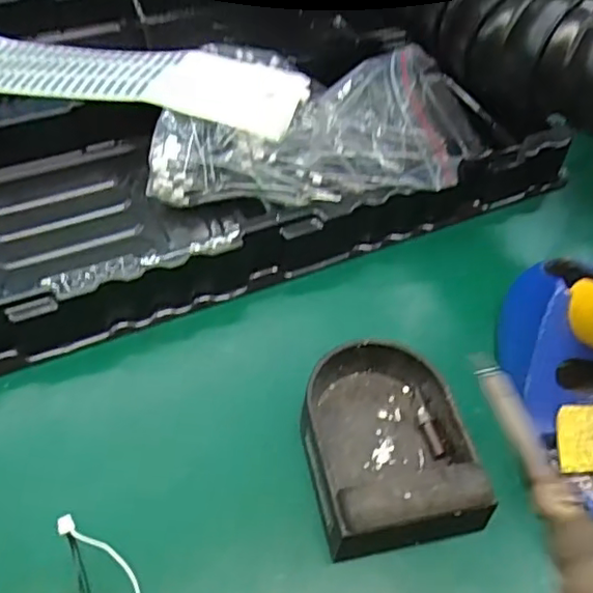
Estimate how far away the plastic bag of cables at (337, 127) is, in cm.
45.6
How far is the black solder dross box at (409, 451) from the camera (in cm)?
32.3
